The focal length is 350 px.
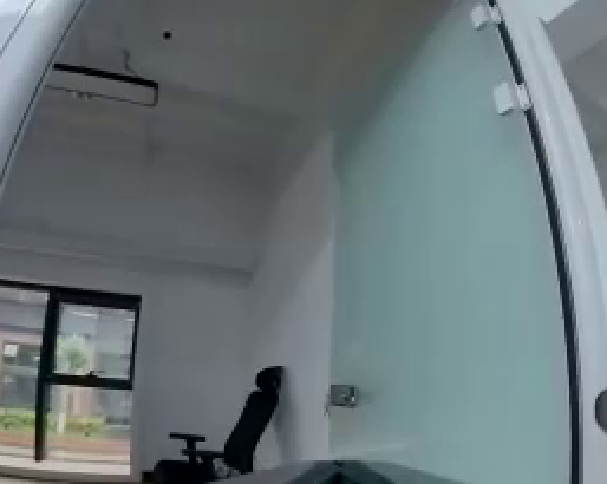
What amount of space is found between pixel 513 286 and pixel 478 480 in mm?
475

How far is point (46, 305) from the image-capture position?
3.311 meters

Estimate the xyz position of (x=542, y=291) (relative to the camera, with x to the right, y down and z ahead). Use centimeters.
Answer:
(51.1, 9.9, 66.5)

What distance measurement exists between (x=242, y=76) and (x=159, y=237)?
5.656 feet

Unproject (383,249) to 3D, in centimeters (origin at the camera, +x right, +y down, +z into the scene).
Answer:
(27.9, 2.3, 122.3)

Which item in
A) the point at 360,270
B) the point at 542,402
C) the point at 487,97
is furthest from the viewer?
the point at 360,270

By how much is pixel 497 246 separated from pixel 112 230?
3487mm

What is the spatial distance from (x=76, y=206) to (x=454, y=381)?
370.6 centimetres

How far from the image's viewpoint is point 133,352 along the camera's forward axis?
3383 millimetres

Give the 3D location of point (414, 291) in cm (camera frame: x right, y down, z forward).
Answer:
(33.6, 14.8, 103.9)

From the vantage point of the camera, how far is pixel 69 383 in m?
3.173

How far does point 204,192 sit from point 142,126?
921mm

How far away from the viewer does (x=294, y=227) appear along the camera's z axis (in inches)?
102.25

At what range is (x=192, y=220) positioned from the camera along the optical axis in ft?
11.998

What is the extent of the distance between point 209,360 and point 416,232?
2.957 m

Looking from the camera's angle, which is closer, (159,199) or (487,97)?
(487,97)

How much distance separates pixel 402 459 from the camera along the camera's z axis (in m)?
0.922

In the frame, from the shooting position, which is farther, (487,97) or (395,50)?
(395,50)

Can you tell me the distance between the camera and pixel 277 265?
2828 millimetres

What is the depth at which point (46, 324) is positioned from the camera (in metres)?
3.241

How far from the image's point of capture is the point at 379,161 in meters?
1.362

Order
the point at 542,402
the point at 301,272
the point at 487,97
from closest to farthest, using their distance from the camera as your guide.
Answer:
the point at 542,402
the point at 487,97
the point at 301,272

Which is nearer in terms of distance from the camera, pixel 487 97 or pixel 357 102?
pixel 487 97
